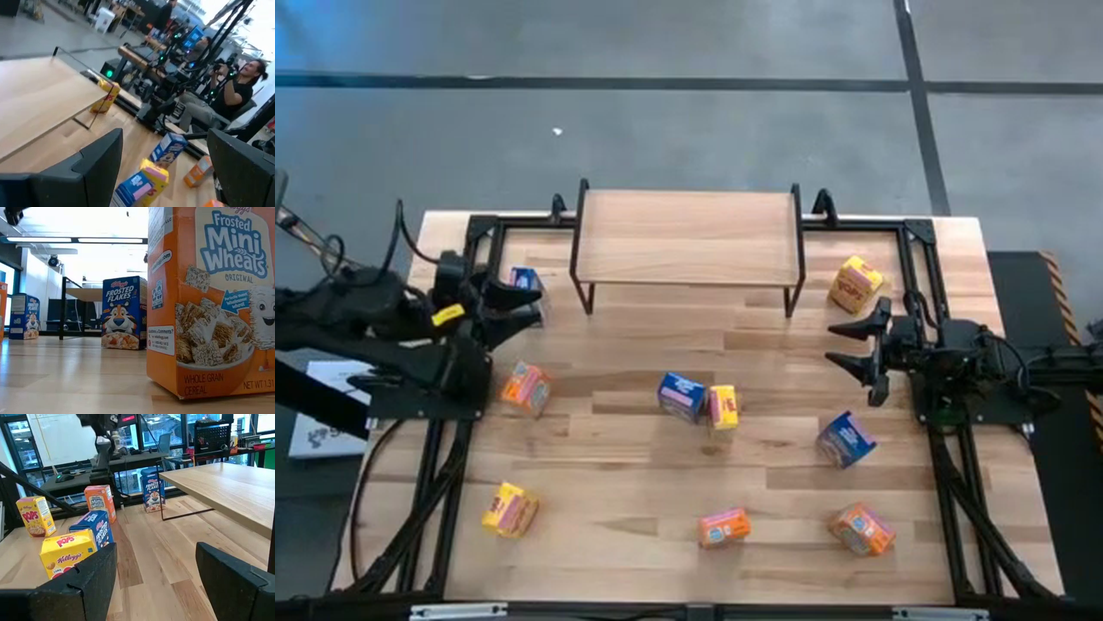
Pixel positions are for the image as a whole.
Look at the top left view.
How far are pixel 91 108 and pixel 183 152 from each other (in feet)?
1.43

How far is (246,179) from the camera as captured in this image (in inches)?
2.63

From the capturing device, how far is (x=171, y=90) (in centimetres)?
63.7

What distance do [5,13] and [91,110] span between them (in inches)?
132.29

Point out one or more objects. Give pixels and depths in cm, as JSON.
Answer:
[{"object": "seated person", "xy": [235, 86], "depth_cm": 203.9}]

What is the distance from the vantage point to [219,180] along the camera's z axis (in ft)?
0.29

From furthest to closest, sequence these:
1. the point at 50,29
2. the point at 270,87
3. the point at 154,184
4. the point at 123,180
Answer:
the point at 270,87 → the point at 50,29 → the point at 123,180 → the point at 154,184

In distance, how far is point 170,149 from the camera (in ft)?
1.99

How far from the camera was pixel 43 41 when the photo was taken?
3.08 meters

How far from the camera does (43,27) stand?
3567 millimetres

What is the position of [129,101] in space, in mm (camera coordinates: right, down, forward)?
(-38, -7, 892)

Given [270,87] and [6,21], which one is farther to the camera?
[270,87]

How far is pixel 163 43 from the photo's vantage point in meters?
2.32

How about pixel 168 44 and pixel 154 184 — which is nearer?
pixel 154 184

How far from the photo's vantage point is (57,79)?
0.48 metres

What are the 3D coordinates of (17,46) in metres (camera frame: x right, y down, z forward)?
(-1.575, -0.747, 2.533)

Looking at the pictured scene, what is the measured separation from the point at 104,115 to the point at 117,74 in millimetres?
1436

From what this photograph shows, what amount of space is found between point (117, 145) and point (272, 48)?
562.1 centimetres
